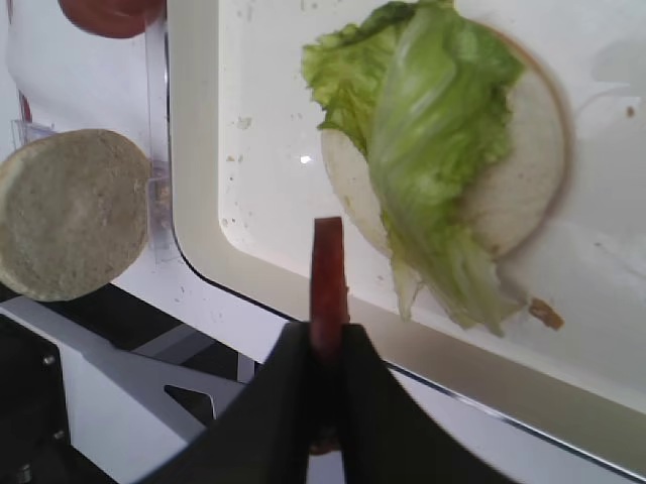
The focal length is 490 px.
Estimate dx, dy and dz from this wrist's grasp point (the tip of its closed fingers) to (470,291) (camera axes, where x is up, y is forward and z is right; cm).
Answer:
(1.1, 5.0, 5.0)

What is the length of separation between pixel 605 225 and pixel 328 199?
4.40 inches

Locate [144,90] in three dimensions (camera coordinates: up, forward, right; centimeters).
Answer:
(7.6, 27.8, -10.1)

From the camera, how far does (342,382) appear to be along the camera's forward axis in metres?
0.101

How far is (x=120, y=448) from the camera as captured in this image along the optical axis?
15.18 inches

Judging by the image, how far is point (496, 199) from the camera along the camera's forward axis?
172mm

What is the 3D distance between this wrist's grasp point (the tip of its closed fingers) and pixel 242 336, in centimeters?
18.5

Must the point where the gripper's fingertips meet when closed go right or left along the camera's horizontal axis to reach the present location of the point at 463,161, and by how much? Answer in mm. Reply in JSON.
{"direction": "right", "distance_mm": 45}

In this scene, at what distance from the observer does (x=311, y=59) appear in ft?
0.570

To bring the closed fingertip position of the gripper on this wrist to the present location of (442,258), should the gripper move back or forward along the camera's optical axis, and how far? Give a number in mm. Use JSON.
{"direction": "forward", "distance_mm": 53}

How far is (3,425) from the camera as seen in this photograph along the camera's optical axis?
0.344 metres

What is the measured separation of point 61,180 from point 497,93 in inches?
7.92

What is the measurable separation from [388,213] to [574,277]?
0.232ft

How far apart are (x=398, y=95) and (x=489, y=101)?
2.9cm

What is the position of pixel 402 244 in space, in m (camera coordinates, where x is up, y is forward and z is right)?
(-0.007, 0.187, 0.029)

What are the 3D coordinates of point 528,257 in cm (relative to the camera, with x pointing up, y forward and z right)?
(-1.2, 18.6, 7.6)

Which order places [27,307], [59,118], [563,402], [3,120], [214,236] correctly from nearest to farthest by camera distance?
[563,402], [214,236], [59,118], [3,120], [27,307]

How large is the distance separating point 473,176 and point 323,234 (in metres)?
0.071

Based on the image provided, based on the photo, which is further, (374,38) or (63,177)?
(63,177)

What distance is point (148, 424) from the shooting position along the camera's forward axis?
1.210ft

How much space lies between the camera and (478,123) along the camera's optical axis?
0.158 metres

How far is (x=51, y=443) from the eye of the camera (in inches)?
15.08

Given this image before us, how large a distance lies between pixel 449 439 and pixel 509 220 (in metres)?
0.116

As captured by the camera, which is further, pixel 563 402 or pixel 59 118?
pixel 59 118

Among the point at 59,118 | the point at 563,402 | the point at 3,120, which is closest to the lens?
the point at 563,402

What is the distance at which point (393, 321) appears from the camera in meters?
0.224
